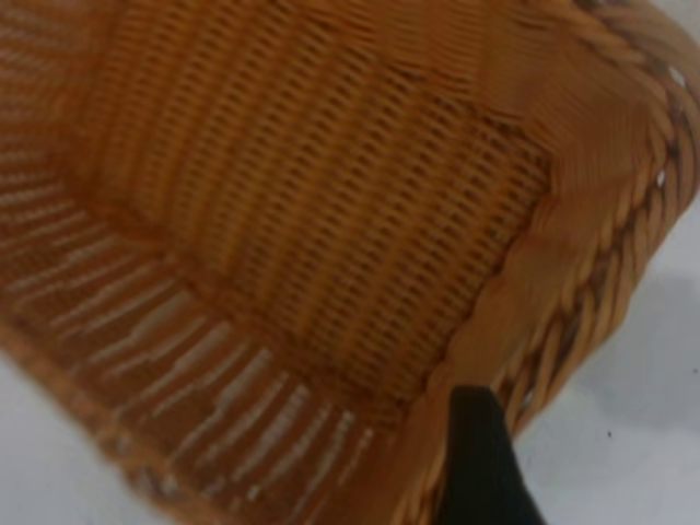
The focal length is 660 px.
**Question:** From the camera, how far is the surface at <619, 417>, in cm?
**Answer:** Depth: 24.6 centimetres.

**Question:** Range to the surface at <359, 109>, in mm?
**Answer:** 270 millimetres, roughly.

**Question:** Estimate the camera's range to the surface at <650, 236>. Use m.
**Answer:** The camera is 0.155 metres from the surface at <650, 236>.

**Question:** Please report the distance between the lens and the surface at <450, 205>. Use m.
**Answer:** 0.256 metres or so.

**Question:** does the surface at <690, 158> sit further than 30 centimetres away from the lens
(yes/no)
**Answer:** no

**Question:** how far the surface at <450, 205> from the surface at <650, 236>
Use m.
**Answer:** Roughly 0.107 metres.

